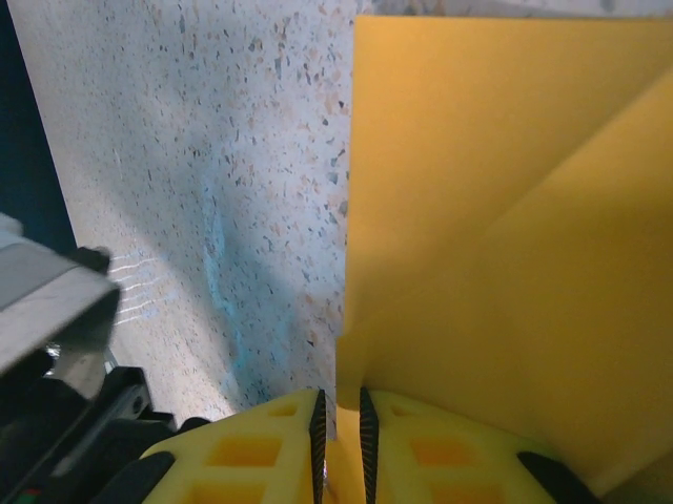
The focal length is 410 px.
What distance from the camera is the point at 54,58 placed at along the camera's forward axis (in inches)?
12.08

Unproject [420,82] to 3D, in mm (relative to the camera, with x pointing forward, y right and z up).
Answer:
(62, 12, 26)

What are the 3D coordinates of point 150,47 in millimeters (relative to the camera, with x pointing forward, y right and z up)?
(149, -68, 76)

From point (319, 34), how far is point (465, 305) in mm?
58

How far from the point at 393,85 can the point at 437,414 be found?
58 mm

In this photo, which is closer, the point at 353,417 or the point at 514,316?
the point at 514,316

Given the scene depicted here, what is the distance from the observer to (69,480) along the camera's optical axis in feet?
0.347

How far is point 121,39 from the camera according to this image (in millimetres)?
172

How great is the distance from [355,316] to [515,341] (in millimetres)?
37

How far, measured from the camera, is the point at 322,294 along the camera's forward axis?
103mm

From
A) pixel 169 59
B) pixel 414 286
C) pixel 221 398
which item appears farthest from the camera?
pixel 221 398

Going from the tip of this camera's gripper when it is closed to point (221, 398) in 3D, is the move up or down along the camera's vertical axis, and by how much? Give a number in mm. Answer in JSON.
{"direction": "down", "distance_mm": 35}

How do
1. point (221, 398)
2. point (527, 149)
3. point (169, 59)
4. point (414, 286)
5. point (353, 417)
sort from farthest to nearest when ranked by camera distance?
point (221, 398), point (169, 59), point (353, 417), point (414, 286), point (527, 149)

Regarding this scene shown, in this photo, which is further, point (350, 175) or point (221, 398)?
point (221, 398)

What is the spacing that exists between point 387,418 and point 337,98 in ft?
0.199

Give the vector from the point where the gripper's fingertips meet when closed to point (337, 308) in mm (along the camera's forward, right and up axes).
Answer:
(6, -2, 22)

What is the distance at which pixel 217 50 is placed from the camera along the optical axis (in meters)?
0.111

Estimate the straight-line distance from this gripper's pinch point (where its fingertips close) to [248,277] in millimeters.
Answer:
59

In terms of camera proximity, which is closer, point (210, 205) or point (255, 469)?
point (255, 469)

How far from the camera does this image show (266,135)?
0.103m

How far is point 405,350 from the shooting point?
3.15 inches

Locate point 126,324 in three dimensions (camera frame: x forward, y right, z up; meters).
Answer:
(0.381, -0.197, -0.064)

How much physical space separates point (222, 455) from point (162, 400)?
310 mm

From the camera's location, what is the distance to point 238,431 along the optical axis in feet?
0.228

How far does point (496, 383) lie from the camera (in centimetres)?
6.6

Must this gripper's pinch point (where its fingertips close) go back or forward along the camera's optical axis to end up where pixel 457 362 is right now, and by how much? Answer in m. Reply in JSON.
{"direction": "back", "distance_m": 0.022}

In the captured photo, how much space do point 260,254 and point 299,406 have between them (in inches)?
2.21
